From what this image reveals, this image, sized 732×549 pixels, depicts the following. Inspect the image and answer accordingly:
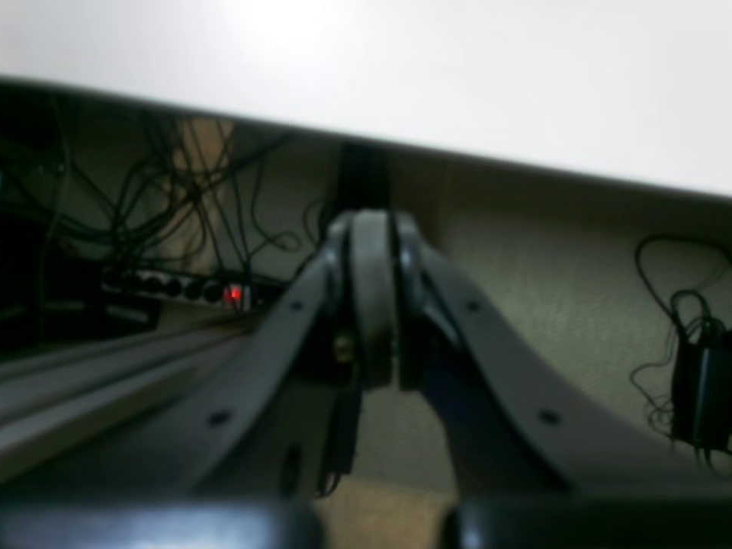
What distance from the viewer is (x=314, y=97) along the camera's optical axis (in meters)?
0.156

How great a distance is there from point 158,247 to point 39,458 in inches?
35.22

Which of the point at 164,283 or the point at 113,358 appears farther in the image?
the point at 164,283

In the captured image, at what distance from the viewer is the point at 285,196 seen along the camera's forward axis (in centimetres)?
91.4

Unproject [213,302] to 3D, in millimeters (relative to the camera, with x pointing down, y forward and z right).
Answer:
(57, 874, -312)

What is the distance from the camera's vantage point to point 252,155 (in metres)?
0.921

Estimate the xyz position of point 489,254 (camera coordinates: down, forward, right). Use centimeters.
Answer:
(-4.3, 87.9, 26.3)

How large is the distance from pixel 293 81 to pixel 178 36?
4.8 centimetres

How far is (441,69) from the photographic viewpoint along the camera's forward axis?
0.500 ft

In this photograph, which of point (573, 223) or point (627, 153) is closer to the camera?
point (627, 153)

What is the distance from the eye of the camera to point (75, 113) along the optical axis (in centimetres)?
95.6

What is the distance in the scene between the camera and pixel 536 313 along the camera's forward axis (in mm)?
868

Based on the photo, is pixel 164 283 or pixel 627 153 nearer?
pixel 627 153

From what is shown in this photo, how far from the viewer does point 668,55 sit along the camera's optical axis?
0.145 meters

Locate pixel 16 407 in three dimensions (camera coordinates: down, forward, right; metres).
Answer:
(0.043, 0.139, -0.112)

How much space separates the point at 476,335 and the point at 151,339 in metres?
0.229

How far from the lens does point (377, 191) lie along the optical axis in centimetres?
86.6

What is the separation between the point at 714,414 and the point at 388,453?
2.186 feet

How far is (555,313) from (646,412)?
28.2 cm

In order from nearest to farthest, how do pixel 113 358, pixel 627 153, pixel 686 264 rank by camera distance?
pixel 627 153 → pixel 113 358 → pixel 686 264

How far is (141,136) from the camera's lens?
3.100 ft

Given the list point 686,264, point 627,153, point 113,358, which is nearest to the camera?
point 627,153

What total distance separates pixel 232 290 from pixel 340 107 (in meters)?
0.772
